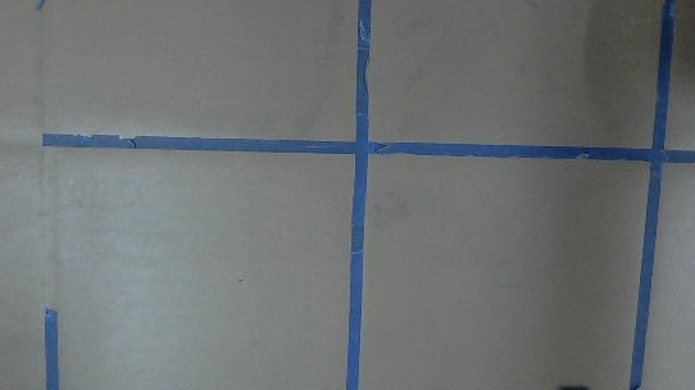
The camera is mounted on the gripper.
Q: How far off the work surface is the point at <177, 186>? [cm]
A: about 0 cm
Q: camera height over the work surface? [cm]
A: about 47 cm
